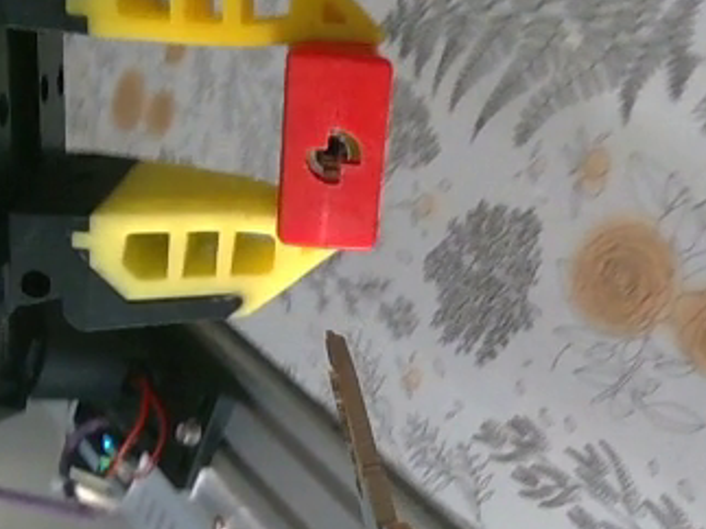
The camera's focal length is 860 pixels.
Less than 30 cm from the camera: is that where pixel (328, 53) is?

Yes

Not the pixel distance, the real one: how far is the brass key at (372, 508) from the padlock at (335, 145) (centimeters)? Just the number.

10

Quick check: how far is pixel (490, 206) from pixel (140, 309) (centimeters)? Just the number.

18

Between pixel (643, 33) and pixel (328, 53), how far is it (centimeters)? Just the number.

17

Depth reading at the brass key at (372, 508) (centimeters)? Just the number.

9

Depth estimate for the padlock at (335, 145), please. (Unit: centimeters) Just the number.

17

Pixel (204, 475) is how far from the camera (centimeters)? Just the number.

44

